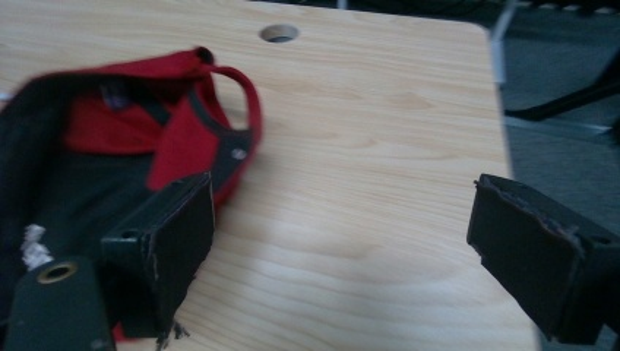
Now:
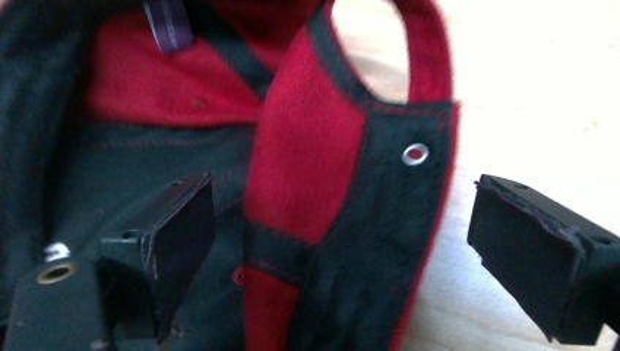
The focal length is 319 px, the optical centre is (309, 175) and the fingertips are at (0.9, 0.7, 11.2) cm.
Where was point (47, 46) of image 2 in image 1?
[42, 108]
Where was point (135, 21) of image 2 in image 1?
[94, 93]
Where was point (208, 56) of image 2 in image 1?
[140, 113]
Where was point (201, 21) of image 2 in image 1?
[135, 93]
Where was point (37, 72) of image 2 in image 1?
[34, 123]
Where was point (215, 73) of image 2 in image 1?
[144, 123]
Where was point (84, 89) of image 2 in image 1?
[61, 133]
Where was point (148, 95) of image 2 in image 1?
[101, 136]
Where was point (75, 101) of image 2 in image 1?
[55, 141]
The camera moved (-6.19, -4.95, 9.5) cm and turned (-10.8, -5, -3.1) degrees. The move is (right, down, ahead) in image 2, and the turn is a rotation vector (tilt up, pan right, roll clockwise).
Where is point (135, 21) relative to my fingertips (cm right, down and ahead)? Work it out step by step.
Match in image 1: (94, 93)
Lens distortion: small, but the parallax is too slight for a reliable depth
Depth by eye ≈ 15.1 cm
Right of the camera = (x - centre x) × depth / focal length = (135 - 309) × 15.1 / 319 = -8.2 cm
Down from the camera = (y - centre y) × depth / focal length = (21 - 175) × 15.1 / 319 = -7.3 cm
Offset = (right, down, depth) - fingertips = (-8.2, -7.3, 15.1) - (0.9, 0.7, 11.2) = (-9.1, -8.0, 3.9) cm
Between the fingers? no
